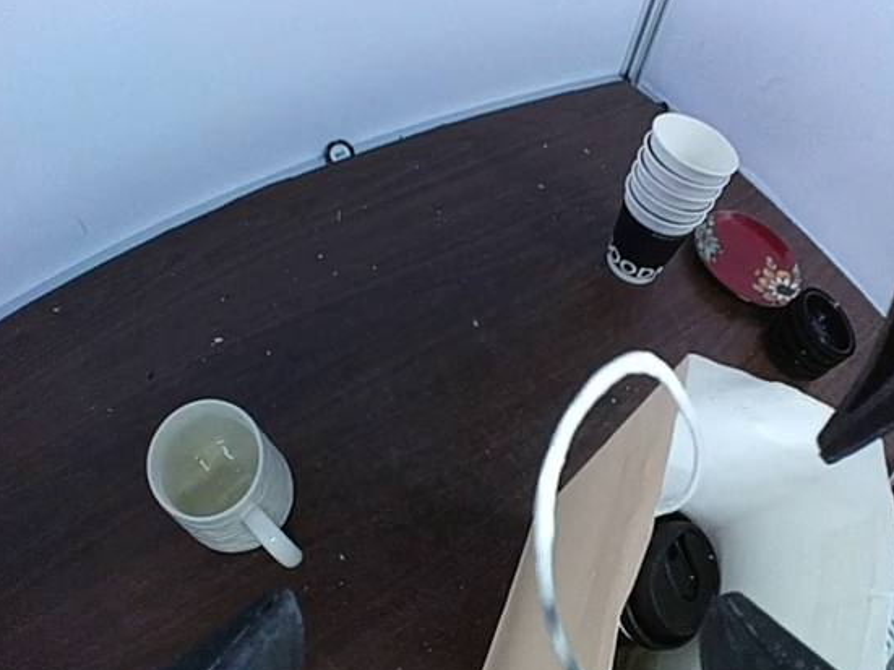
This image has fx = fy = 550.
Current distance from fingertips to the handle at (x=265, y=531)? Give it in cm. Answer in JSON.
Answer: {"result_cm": 29.2}
